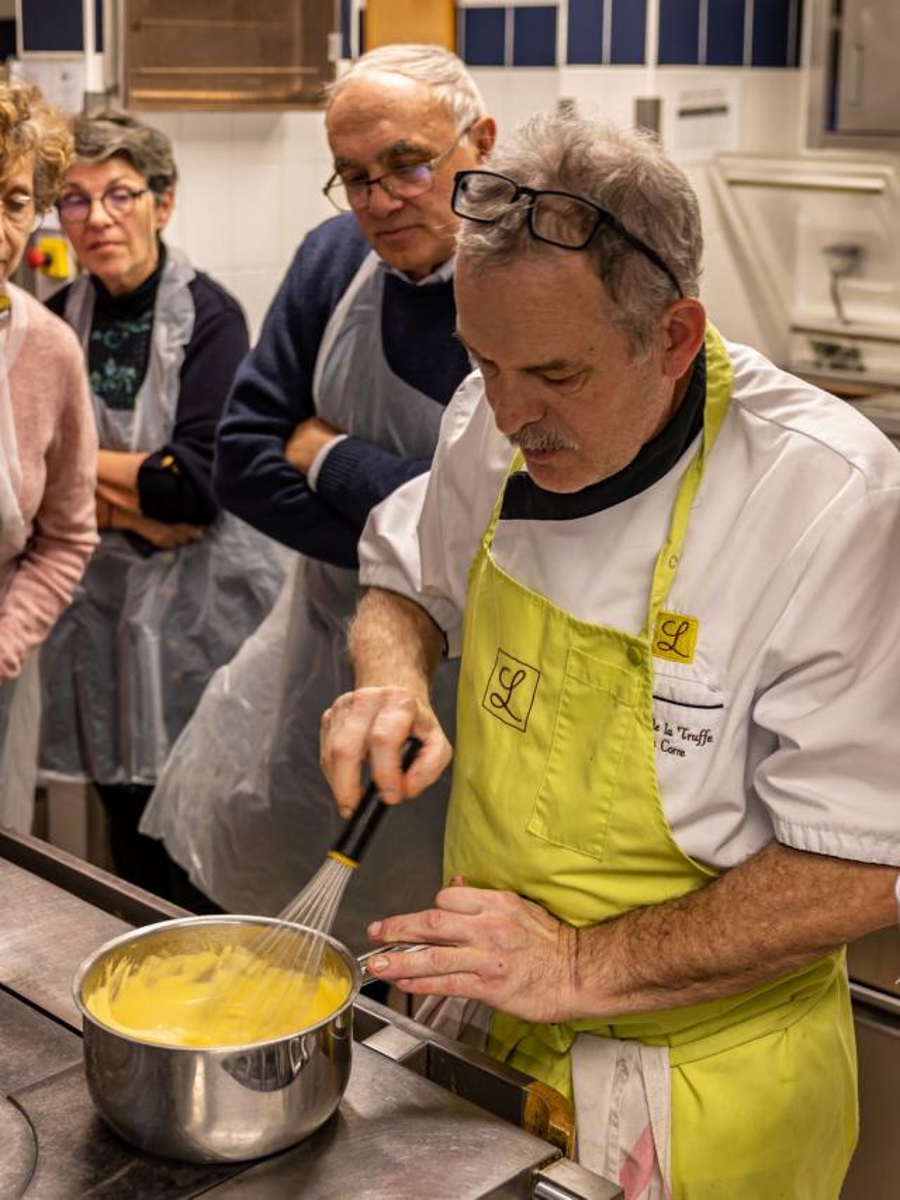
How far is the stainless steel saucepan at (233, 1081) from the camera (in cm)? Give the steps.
Opposite edges: (83, 1039), (353, 1039)
Actual size ≈ 18.4 cm
Apparent size = 353 - 83 = 270 px
Focal length ≈ 1590 px
Depth = focal length * actual size / apparent size = 1590 * 18.4 / 270 = 108.4 cm
